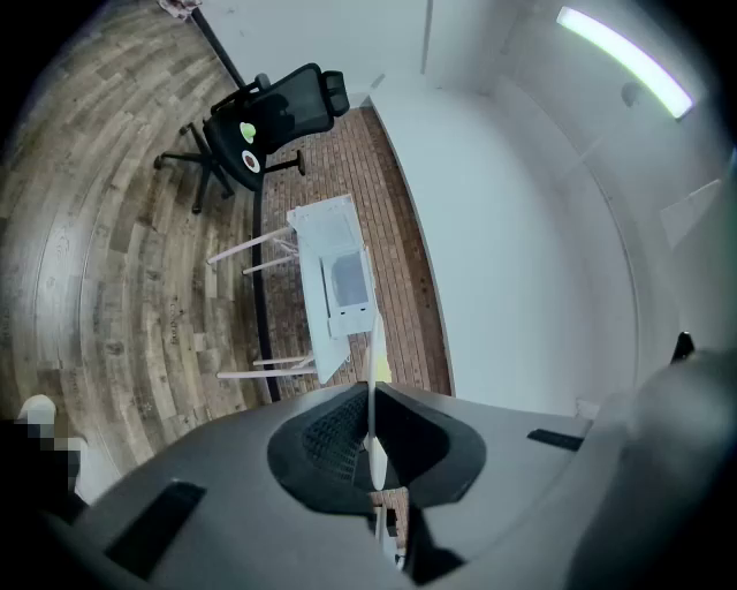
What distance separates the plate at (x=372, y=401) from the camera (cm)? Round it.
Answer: Somewhere near 9 centimetres.
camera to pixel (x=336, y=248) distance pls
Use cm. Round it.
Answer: 86 centimetres or so.
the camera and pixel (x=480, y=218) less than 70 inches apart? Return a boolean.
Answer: True
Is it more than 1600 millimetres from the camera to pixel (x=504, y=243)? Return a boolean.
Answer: False
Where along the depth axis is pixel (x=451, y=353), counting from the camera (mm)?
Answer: About 1068 millimetres.
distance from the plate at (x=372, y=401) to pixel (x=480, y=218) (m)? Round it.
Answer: About 1.49 metres apart.
